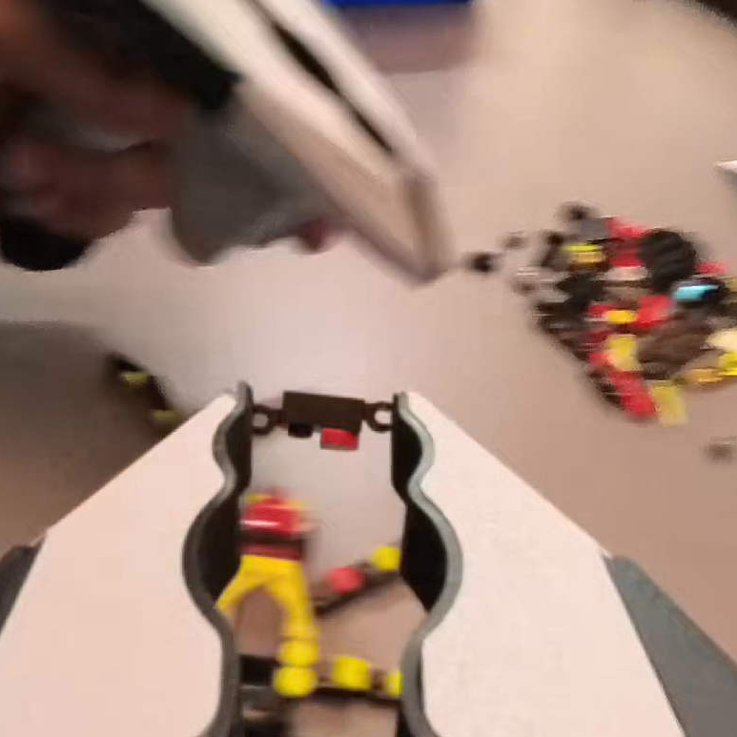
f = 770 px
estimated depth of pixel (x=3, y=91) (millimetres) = 235
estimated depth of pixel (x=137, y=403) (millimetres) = 274
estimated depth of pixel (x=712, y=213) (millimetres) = 420
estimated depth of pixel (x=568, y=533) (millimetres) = 97
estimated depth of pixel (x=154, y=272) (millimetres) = 324
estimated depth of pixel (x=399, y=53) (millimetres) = 482
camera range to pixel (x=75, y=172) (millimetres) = 236
